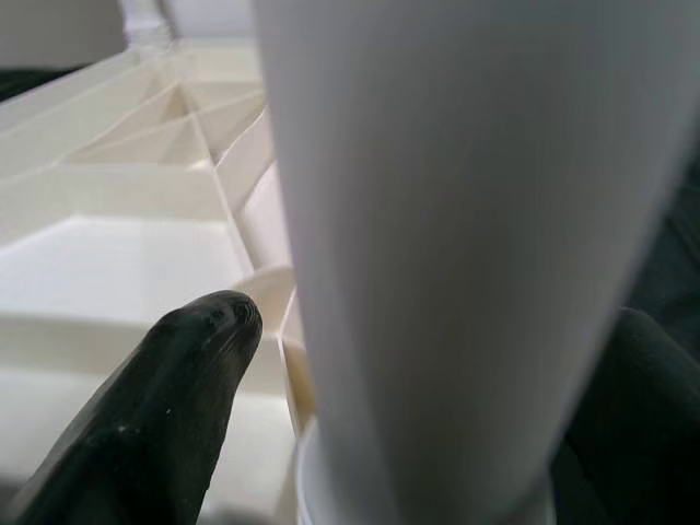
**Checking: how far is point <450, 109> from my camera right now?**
Approx. 5.9cm

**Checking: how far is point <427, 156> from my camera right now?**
Approx. 6.1cm

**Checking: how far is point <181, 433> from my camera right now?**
Approx. 6.1cm

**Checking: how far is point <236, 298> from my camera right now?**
Approx. 8.8cm

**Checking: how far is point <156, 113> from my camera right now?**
Approx. 36.2cm

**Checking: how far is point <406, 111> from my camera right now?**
Approx. 6.1cm

